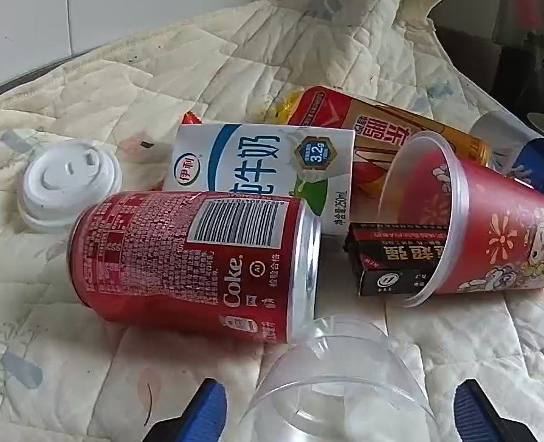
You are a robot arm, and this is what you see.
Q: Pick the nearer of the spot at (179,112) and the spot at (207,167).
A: the spot at (207,167)
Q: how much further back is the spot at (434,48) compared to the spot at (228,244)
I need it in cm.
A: approx. 32.0 centimeters
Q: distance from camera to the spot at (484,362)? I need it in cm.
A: approx. 15.7 centimeters
